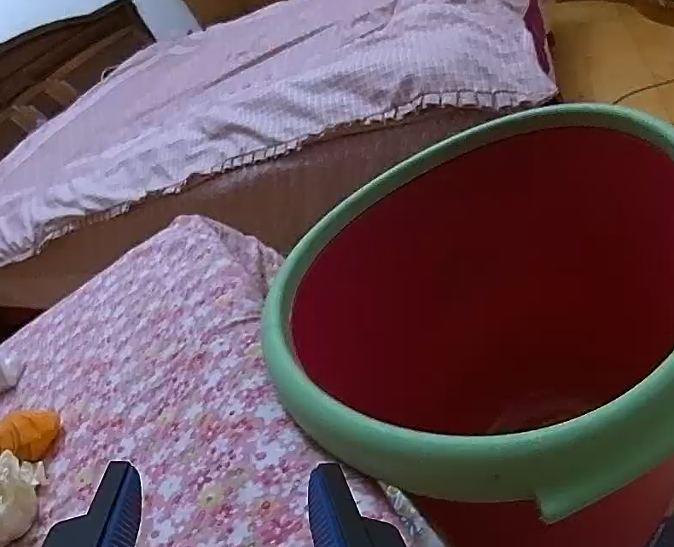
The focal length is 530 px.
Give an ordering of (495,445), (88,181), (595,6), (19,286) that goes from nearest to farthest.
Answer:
(495,445) → (88,181) → (19,286) → (595,6)

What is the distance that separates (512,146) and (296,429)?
22.5 cm

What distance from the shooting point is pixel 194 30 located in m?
3.28

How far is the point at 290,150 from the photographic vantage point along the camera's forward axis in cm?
81.5

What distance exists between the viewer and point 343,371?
1.000 feet

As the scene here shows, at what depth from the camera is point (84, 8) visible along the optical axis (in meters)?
2.52

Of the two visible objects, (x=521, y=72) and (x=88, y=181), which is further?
(x=88, y=181)

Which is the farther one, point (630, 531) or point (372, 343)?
point (372, 343)

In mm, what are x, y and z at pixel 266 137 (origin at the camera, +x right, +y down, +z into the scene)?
(-110, -227, 854)

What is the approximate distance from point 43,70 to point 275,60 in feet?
5.81

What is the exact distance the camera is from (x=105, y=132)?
1618 mm

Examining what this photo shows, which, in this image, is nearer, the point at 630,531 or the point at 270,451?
the point at 270,451

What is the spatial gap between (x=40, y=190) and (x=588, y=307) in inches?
58.26

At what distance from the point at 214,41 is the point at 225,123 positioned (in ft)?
4.61

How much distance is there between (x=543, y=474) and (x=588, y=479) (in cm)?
1.7

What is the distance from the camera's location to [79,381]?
33.2 centimetres

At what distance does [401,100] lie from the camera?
716 millimetres

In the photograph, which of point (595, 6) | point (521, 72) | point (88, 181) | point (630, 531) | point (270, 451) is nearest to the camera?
point (270, 451)

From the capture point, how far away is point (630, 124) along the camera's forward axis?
25.1 centimetres

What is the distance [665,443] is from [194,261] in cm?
33.8

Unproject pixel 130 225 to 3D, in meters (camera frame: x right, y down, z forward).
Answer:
(-0.431, -0.109, 1.057)

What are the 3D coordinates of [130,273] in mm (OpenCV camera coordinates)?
(-181, -3, 441)

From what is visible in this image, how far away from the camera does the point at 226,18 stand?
10.524 feet
